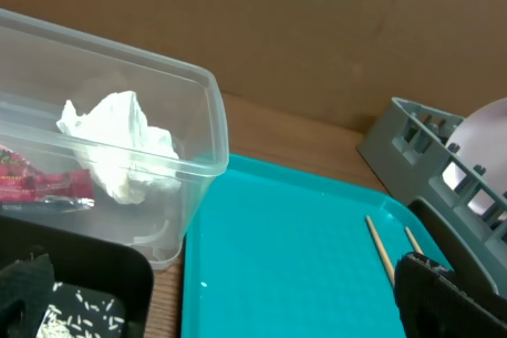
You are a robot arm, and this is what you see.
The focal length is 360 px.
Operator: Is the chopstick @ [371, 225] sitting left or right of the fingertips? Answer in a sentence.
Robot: Pretty sure it's right.
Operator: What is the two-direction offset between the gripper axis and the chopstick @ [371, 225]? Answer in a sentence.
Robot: Move 175 mm to the right and 211 mm down.
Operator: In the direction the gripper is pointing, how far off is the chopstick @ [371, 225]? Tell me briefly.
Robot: Still 273 mm.
